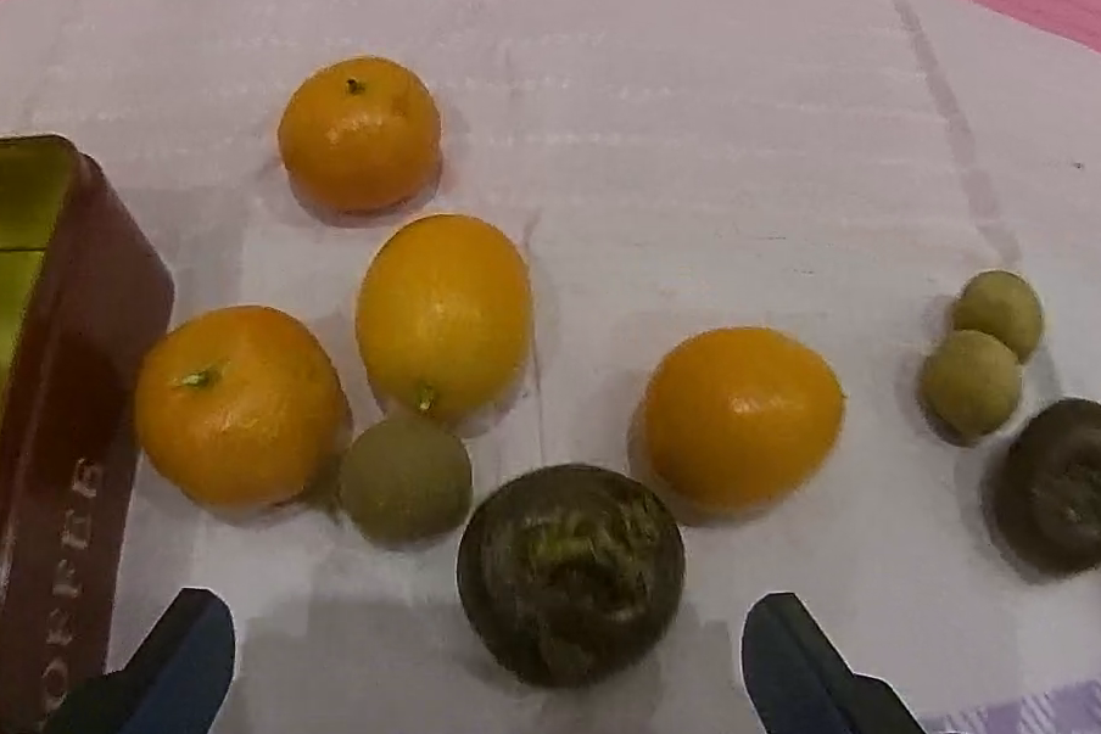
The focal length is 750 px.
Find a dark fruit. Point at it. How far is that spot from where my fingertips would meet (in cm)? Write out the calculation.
Where the fingertips would meet: at (486, 589), depth: about 13.1 cm
Dark fruit: at (573, 576), depth: about 12.3 cm
Ahead = object depth - fingertip depth = 12.3 - 13.1 = -0.8 cm
Right of the fingertips: about 1.5 cm
Down from the fingertips: about -0.4 cm
Total distance = sqrt(ahead^2 + right^2 + down^2) = sqrt((-0.8)^2 + 1.5^2 + (-0.4)^2) = 1.7 cm
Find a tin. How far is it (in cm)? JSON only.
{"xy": [65, 497], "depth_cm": 12.4}
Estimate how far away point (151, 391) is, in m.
0.129
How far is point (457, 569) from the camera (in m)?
0.133
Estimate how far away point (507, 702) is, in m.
0.137
